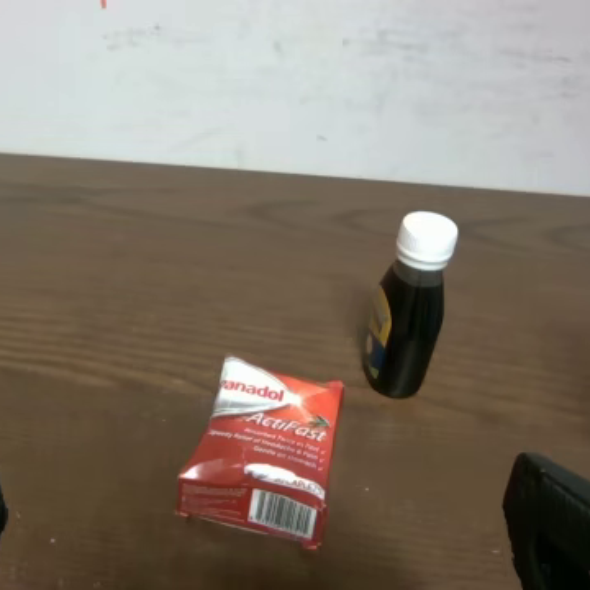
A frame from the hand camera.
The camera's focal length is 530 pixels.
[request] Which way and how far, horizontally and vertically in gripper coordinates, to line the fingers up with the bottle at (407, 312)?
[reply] Right: 91mm, down: 63mm.
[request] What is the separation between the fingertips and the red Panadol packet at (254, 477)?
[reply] 154mm.
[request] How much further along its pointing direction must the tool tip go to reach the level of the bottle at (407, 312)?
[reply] 186mm.
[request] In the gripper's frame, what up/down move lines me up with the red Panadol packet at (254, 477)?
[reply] Down: 108mm.
